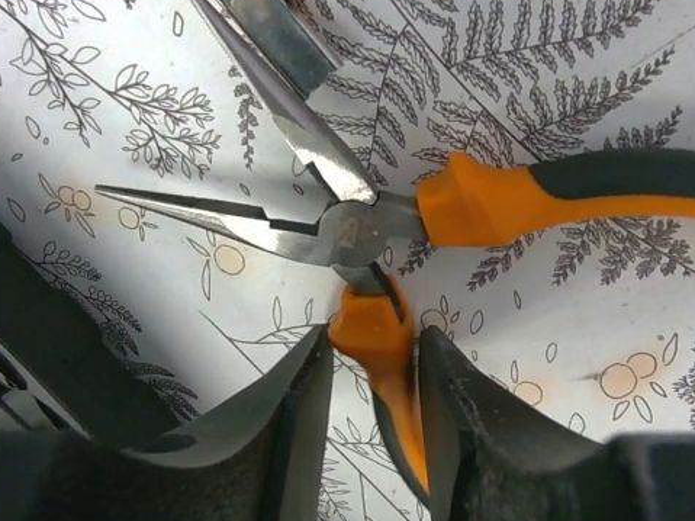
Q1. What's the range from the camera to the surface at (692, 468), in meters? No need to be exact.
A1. 0.03

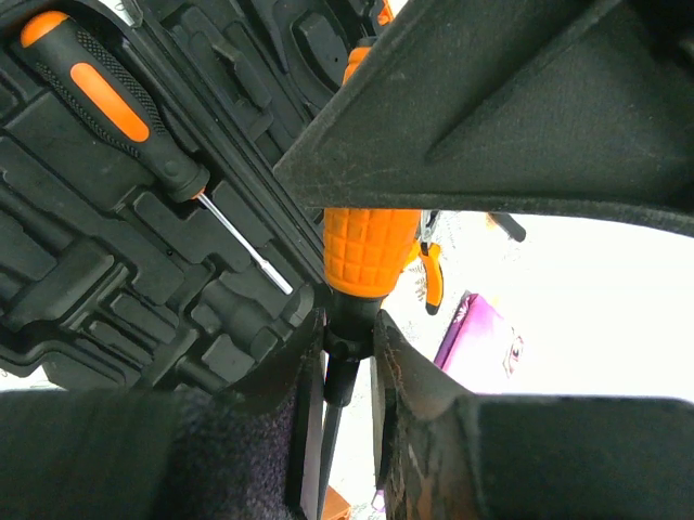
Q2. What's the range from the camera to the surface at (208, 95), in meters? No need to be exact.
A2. 0.23

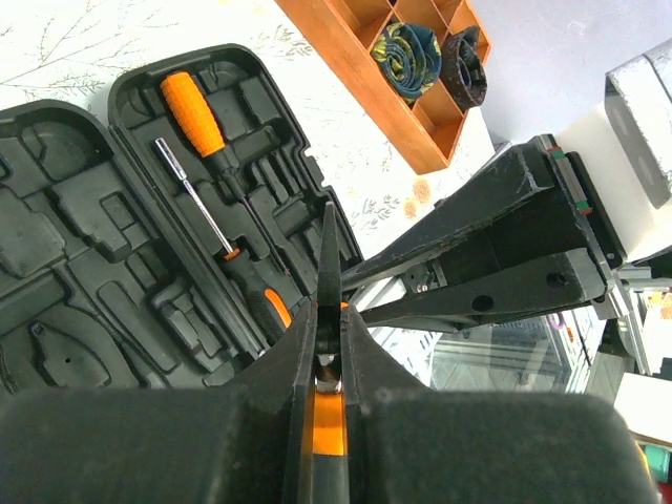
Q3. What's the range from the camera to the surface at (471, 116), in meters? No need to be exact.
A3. 0.66

